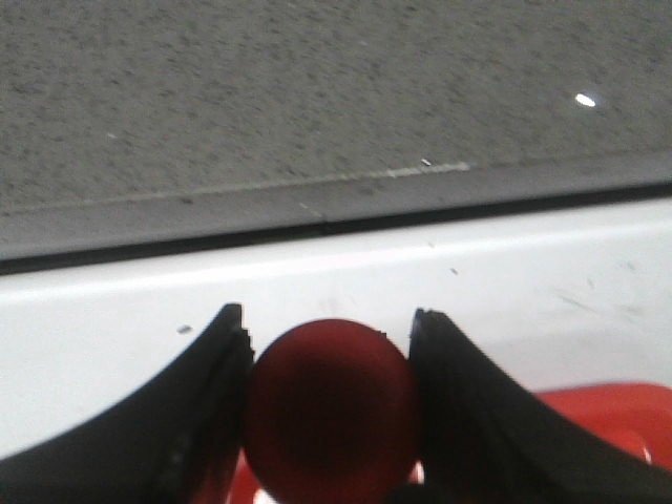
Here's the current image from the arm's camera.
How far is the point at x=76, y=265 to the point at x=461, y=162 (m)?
About 0.240 metres apart.
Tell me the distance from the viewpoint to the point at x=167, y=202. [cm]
Around 24.0 centimetres.
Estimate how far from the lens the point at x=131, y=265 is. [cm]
Estimated at 32.3 centimetres.
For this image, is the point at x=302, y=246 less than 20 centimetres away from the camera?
No.
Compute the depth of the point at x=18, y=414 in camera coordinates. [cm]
Estimated at 29.0 centimetres.
